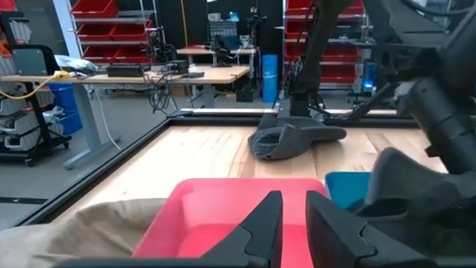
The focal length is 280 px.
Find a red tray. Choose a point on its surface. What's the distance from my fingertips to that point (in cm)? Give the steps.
Where the fingertips would meet: pixel (295, 205), depth ≈ 11.0 cm
Red tray: pixel (92, 32), depth ≈ 486.0 cm
Forward = object depth - fingertip depth = 486.0 - 11.0 = 475.0 cm
Right of the fingertips ≈ -314.0 cm
Down from the fingertips ≈ -221.9 cm
Total distance = sqrt(forward^2 + right^2 + down^2) = sqrt(475.0^2 + (-314.0)^2 + (-221.9)^2) = 611.1 cm
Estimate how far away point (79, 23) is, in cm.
486.0
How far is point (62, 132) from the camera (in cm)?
351.3
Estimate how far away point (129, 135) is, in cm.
319.6
